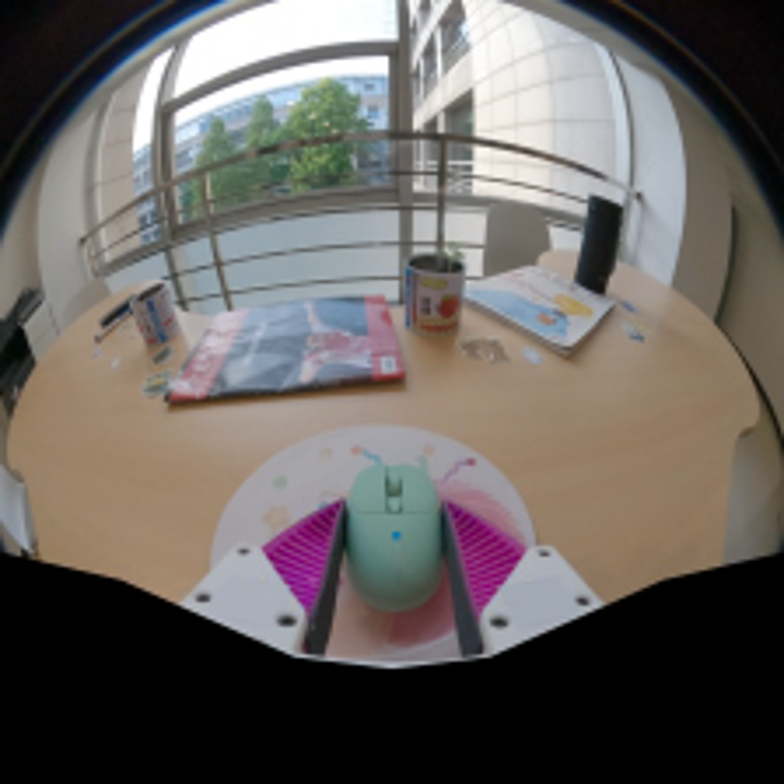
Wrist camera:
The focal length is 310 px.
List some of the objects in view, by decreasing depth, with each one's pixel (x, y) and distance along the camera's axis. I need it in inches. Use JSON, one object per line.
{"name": "black cylindrical speaker", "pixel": [600, 246], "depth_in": 17.9}
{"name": "red magazine", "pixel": [320, 341], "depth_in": 14.2}
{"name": "potted plant tin can", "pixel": [435, 285], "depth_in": 12.9}
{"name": "round mouse pad", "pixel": [306, 477], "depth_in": 8.9}

